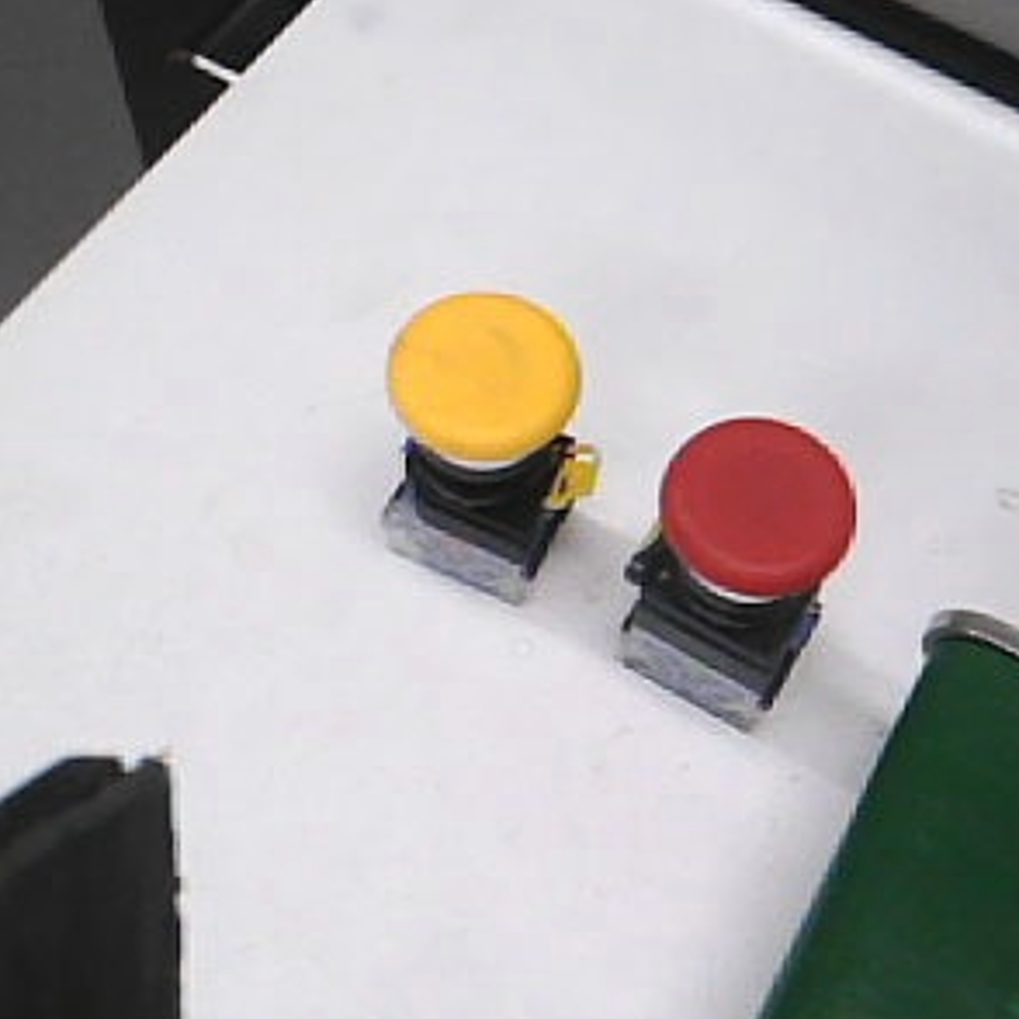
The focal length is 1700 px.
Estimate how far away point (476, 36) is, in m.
0.469
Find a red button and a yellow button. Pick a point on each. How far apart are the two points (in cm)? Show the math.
Red button: at (760, 507), depth ≈ 32.4 cm
Yellow button: at (483, 372), depth ≈ 33.2 cm
Difference in the image plane ≈ 6.0 cm
Depth difference = 33.2 − 32.4 = 0.8 cm
Straight-line distance = √(difference in the image plane² + depth difference²) = √(6.0² + 0.8²) = 6.1 cm
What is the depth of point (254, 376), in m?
0.408
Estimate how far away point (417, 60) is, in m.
0.462
